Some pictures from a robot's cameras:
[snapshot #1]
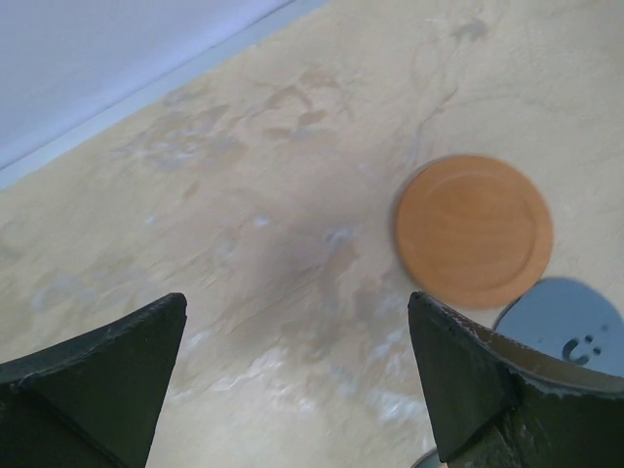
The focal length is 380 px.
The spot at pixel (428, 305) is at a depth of 5.0 inches.
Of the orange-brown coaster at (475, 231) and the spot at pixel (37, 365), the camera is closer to the spot at pixel (37, 365).
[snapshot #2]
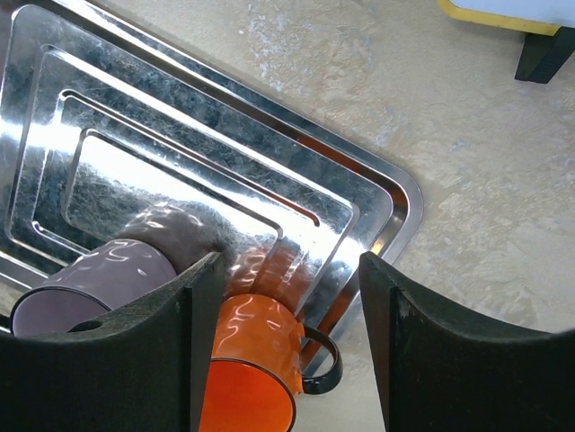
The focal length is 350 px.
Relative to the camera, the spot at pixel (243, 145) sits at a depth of 10.5 inches.
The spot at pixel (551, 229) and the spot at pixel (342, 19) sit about 8.6 inches from each other.
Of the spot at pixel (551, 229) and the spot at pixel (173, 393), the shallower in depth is the spot at pixel (173, 393).
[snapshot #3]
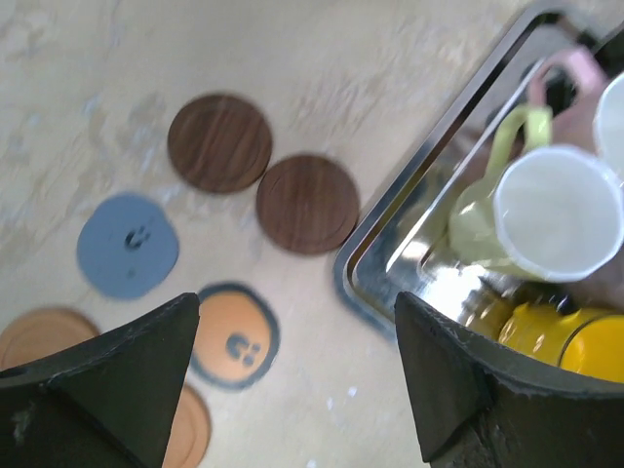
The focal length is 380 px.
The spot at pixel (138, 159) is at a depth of 12.9 inches.
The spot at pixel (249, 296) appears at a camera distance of 12.9 inches.
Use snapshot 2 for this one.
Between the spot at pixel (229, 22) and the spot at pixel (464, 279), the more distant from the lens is the spot at pixel (464, 279).
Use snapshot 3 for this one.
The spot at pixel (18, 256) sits 12.5 inches from the camera.
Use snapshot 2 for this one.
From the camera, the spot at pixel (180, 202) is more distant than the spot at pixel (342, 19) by 2.3 inches.
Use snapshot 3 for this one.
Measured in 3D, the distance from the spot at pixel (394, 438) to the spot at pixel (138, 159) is 13.0 inches.
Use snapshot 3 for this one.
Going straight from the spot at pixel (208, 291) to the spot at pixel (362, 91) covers 8.8 inches.
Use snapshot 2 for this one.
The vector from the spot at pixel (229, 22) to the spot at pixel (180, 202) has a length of 5.5 inches.
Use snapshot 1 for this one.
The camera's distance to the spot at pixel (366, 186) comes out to 9.2 inches.
